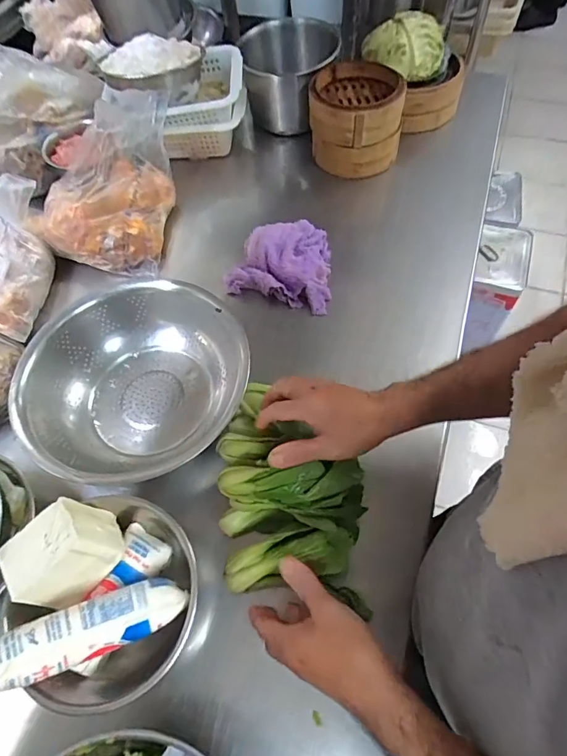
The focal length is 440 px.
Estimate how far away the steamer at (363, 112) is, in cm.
72.7
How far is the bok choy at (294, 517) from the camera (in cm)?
44.7
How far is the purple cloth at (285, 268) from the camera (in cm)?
64.4
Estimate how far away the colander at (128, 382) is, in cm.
53.6
